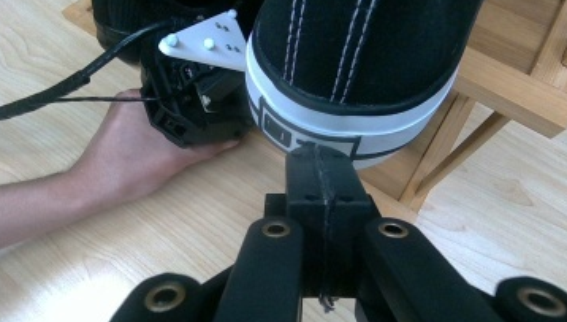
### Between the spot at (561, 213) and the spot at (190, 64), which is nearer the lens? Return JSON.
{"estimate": "spot at (190, 64)"}

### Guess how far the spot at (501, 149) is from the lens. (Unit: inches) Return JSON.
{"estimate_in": 14.3}

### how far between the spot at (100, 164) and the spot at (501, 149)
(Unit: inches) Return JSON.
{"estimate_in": 15.1}

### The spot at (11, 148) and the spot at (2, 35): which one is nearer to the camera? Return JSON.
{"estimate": "spot at (11, 148)"}

